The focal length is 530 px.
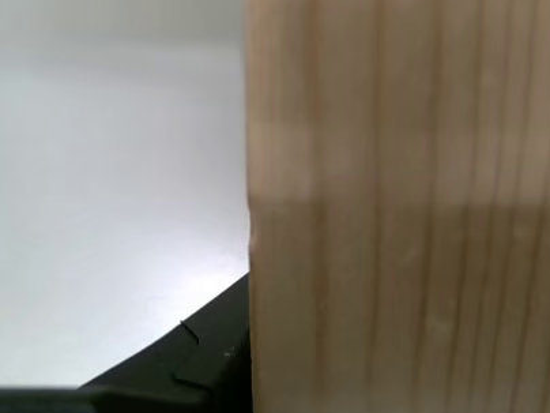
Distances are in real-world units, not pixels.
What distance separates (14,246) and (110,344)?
40 millimetres

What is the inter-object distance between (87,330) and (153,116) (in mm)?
71

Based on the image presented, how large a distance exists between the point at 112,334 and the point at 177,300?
0.078 ft

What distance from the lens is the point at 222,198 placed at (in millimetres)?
145

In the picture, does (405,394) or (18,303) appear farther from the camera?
(18,303)

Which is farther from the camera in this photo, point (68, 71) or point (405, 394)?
point (68, 71)

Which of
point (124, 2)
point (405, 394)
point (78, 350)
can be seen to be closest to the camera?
point (405, 394)

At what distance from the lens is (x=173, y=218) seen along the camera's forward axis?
14.9 cm

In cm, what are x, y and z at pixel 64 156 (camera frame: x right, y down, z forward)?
(-5.3, -1.3, 14.2)

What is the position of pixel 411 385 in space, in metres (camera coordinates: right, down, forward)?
(0.017, 0.021, 0.063)

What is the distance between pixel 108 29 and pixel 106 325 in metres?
0.086

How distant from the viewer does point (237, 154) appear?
0.458 ft

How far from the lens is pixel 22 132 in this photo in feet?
0.459

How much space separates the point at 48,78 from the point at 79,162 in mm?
22

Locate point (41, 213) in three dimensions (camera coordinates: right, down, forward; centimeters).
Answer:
(-6.2, 0.2, 15.0)

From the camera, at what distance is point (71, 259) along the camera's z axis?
156mm

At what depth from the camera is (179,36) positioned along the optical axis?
12.7 cm

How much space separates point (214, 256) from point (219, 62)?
0.055 metres

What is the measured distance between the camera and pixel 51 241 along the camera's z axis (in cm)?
15.4

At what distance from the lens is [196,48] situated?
128 millimetres

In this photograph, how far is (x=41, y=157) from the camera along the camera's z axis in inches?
5.61

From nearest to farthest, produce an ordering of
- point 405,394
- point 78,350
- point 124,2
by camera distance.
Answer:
point 405,394, point 124,2, point 78,350
